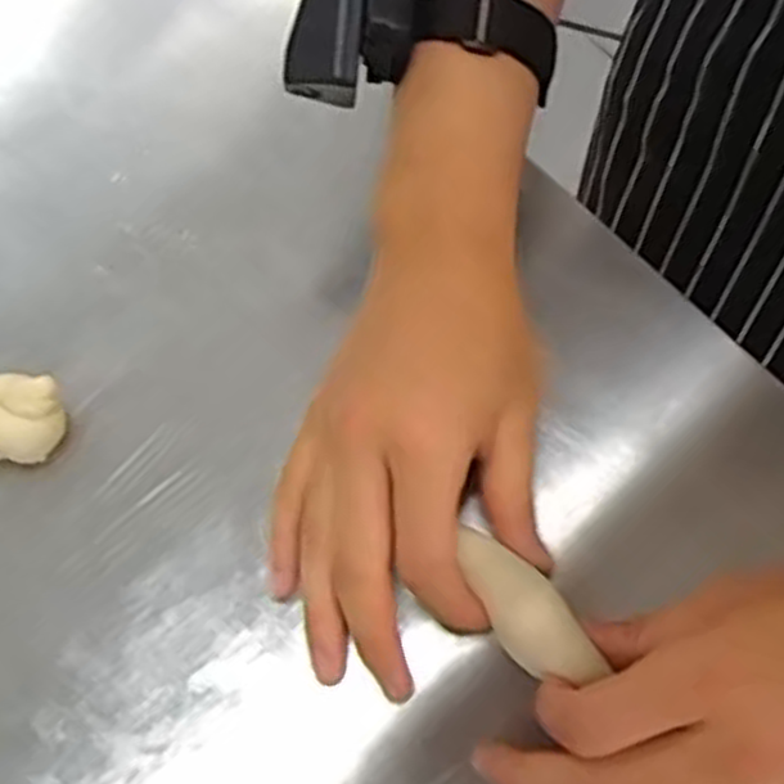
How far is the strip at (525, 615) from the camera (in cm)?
34.6
